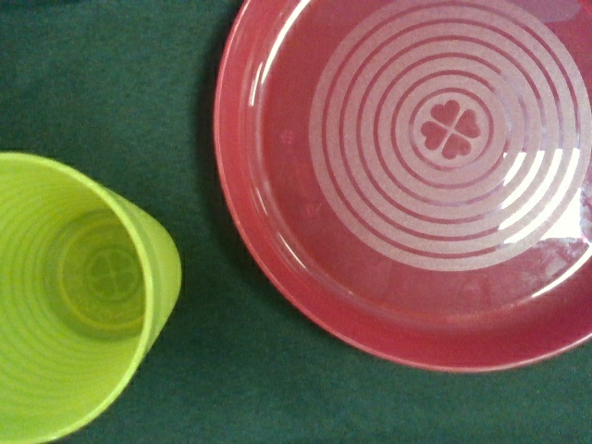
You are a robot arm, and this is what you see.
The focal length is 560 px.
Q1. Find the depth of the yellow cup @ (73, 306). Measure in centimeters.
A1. 23.0 cm

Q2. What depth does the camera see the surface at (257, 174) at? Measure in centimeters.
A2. 22.6 cm

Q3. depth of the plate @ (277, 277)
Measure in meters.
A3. 0.215 m

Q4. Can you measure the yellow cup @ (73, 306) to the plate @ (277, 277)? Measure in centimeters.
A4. 8.6 cm

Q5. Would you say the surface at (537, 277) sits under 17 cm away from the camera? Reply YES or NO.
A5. NO

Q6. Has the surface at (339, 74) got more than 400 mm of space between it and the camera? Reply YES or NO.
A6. NO

